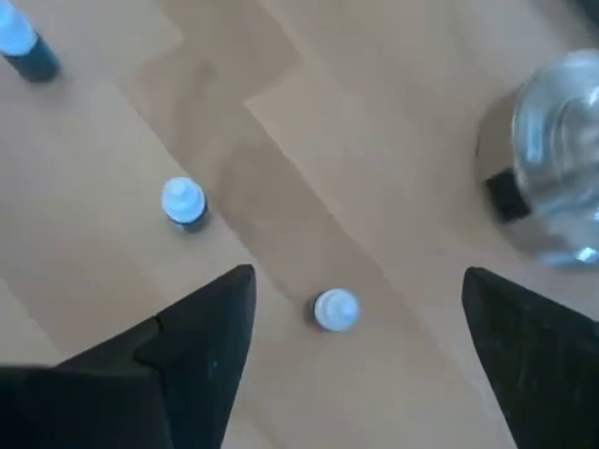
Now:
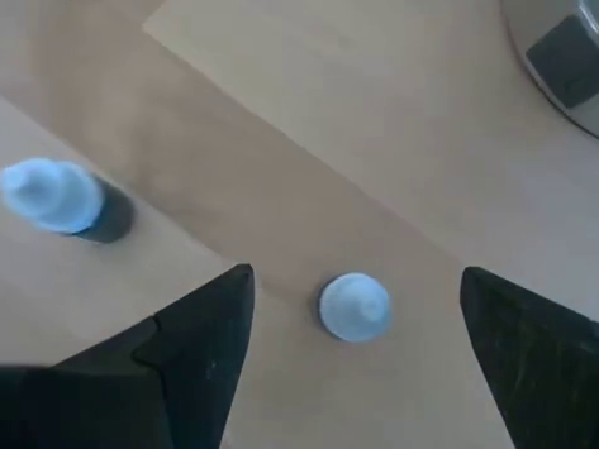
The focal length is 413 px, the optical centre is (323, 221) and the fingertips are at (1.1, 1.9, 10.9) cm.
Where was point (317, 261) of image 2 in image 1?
[315, 275]
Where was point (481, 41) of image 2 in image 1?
[456, 165]
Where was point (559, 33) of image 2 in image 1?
[501, 176]
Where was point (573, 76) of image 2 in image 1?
[506, 205]
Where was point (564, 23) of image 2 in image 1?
[506, 171]
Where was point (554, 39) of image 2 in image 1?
[498, 179]
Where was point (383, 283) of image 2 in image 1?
[355, 301]
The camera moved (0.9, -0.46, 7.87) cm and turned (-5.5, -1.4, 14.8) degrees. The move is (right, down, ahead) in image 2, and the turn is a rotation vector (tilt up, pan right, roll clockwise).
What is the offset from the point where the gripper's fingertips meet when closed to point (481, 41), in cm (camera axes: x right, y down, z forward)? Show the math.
In image 1: (456, 165)
Lens distortion: small
Without the rotation = (456, 165) rotated by (5.5, 1.4, -14.8) degrees = (446, 89)
Disparity in y = 89 − 41 = 48 px
Pixels from centre = 89 − 221 = -132 px
Depth = (focal length × move down − pixels from centre × move ahead) / disparity = (413 × (-0.46) − (-132) × 7.87) / 48 = (-189.98 − (-1038.84)) / 48 = 848.86 / 48 = 17.7 cm
Right of the camera ≈ 6.9 cm
Down from the camera ≈ -7.8 cm
From the fingertips = (right, down, depth) − fingertips = (6.9, -7.8, 17.7) − (1.1, 1.9, 10.9) = (5.8, -9.7, 6.8) cm
Is that point where the fingertips would close? no
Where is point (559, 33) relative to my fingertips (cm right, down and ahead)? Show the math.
In image 1: (501, 176)
Lens distortion: small
Without the rotation = (501, 176) rotated by (5.5, 1.4, -14.8) degrees = (494, 88)
Disparity in x = 494 − 559 = -65 px
Pixels from centre = 494 − 323 = 171 px
Depth = (focal length × move right − pixels from centre × move ahead) / disparity = (413 × 0.9 − 171 × 7.87) / (-65) = (371.7 − 1345.77) / (-65) = -974.07 / (-65) = 15.0 cm
Right of the camera = (x − centre x) × depth / focal length = (559 − 323) × 15.0 / 413 = 8.6 cm
Down from the camera = (y − centre y) × depth / focal length = (33 − 221) × 15.0 / 413 = -6.8 cm
From the fingertips = (right, down, depth) − fingertips = (8.6, -6.8, 15.0) − (1.1, 1.9, 10.9) = (7.5, -8.7, 4.1) cm
Is that point where the fingertips would close? no
